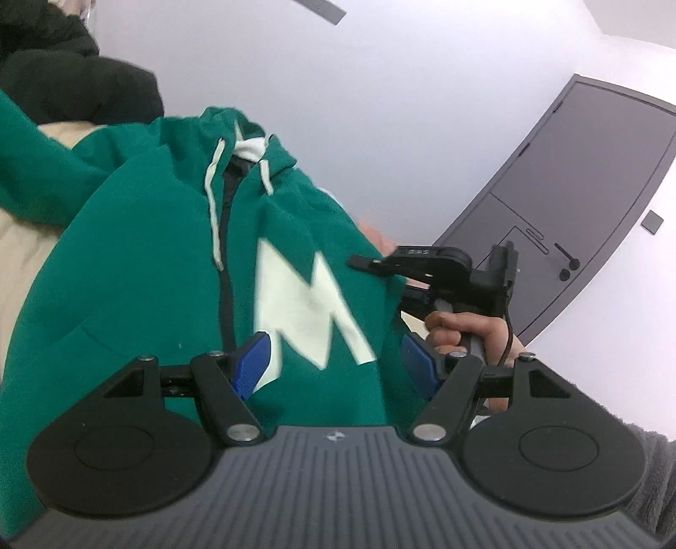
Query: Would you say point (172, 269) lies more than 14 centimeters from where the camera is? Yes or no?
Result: yes
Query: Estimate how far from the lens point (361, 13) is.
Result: about 114 centimeters
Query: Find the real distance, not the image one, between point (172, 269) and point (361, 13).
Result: about 153 centimeters
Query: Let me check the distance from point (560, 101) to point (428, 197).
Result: about 118 centimeters
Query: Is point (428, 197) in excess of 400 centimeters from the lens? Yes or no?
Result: no
